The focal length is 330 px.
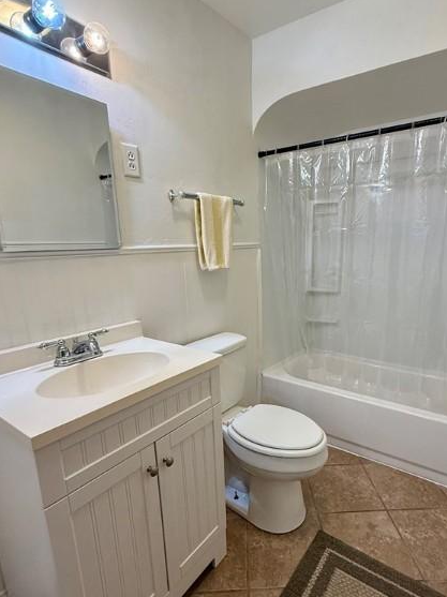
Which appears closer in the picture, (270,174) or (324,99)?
(324,99)

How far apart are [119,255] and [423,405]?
190 cm

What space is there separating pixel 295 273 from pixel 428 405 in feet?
3.90

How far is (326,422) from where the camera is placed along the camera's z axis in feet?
6.55

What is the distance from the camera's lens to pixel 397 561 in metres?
1.22

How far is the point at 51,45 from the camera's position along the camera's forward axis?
120 centimetres

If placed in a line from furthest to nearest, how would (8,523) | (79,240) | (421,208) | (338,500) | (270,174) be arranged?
(270,174) → (421,208) → (338,500) → (79,240) → (8,523)

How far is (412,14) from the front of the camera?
1408mm

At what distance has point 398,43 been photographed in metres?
1.45

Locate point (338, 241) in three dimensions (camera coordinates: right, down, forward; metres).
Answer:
(0.76, -0.36, 2.16)

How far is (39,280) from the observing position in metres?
1.19

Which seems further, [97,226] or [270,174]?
[270,174]

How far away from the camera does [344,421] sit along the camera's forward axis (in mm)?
1918

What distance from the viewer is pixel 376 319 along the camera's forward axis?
209 centimetres

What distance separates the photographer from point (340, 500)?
1561 millimetres

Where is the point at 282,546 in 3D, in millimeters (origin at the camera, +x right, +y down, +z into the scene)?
(256, 1065, 1342)

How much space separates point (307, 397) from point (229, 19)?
209cm

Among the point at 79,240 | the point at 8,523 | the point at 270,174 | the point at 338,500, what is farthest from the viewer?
the point at 270,174

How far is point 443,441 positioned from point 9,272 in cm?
200

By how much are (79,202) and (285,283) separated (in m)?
1.43

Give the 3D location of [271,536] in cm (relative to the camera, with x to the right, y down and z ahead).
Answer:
(22, 106, 140)

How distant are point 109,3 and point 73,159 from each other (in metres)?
0.59

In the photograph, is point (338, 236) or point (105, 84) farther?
point (338, 236)
